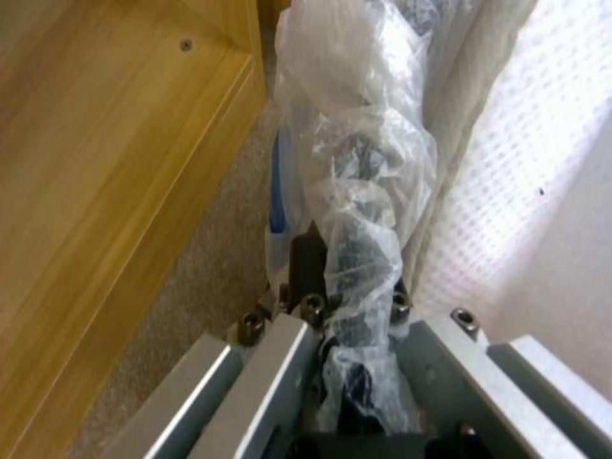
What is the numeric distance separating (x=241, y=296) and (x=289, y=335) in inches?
12.21

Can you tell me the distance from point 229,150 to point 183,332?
7.10 inches

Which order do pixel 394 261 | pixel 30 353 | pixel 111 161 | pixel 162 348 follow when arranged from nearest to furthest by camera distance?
pixel 394 261
pixel 30 353
pixel 111 161
pixel 162 348

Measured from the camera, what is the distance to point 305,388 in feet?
0.311

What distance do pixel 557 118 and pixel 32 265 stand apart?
0.406 m

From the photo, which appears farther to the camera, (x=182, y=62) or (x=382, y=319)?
(x=182, y=62)

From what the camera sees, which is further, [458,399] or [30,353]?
[30,353]

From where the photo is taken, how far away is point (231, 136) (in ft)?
1.300

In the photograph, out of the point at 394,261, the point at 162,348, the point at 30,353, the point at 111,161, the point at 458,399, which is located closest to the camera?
the point at 458,399

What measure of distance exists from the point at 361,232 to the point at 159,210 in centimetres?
27.6

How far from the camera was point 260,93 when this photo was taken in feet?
1.386

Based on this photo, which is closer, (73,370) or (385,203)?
(385,203)

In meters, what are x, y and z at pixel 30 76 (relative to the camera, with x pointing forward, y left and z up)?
(0.343, 0.305, 0.130)

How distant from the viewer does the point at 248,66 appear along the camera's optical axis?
369 millimetres

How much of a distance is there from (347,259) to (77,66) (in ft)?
1.286

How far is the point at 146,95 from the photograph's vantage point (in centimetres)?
34.2

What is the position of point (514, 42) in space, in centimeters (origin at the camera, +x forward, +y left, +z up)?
(9.7, -6.7, 4.5)

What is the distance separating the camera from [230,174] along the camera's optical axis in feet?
1.389

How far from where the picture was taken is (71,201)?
31.2cm

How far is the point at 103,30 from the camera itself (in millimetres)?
358

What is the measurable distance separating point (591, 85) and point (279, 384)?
142mm

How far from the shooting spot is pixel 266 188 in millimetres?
421

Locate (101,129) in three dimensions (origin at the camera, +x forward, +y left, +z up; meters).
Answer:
(0.331, 0.217, 0.082)
